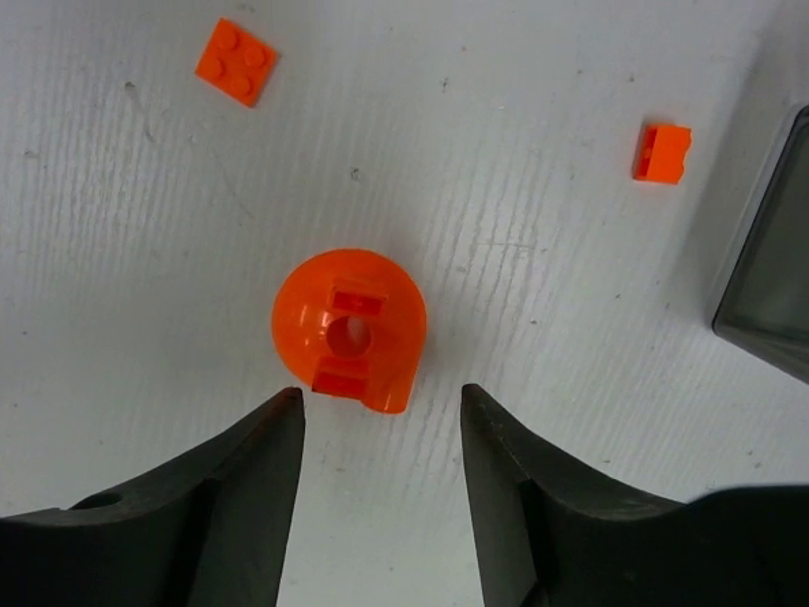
Stitching this image onto the right end of a panorama, would the orange brick located at (239,61) sit nearer the stitch line than the far edge?
Yes.

To put the orange brick located at (239,61) at the image centre by turning the camera, should the camera turn left or right?
Left.

